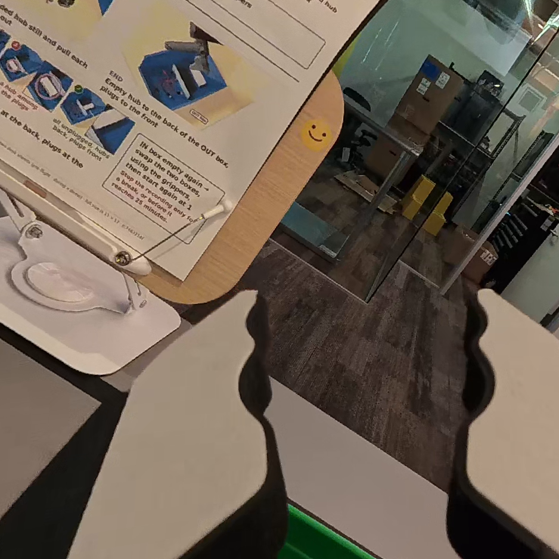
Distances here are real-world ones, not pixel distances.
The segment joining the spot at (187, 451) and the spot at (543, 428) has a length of 2.4 inches.
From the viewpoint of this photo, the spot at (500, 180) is 173.1 inches away.
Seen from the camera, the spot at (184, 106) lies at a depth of 16.7 inches.
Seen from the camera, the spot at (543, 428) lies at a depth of 2.9 inches.
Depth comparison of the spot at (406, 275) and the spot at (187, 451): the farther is the spot at (406, 275).
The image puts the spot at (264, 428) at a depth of 3.3 inches.
